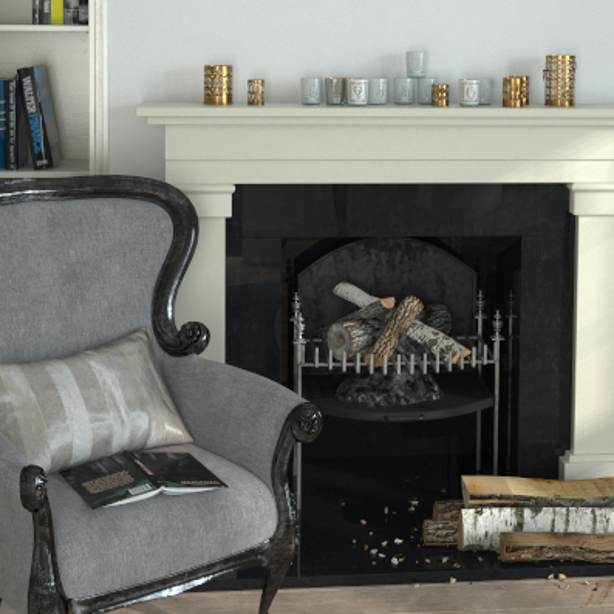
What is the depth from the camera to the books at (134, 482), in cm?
298.0
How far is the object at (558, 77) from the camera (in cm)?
383.1
